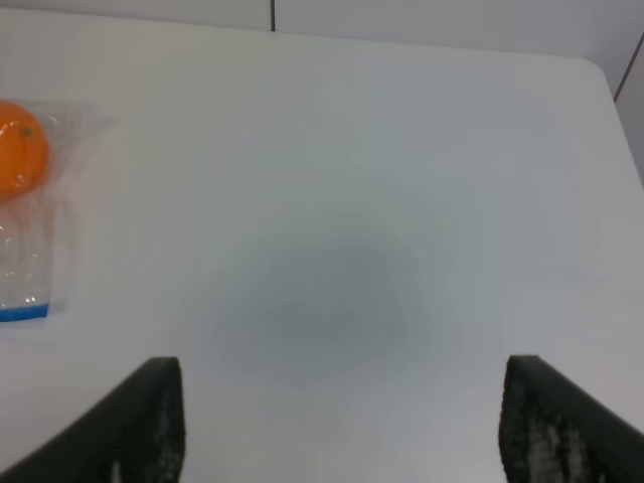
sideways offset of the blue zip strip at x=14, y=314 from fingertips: 210 millimetres to the left.
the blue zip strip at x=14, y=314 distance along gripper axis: 286 millimetres.
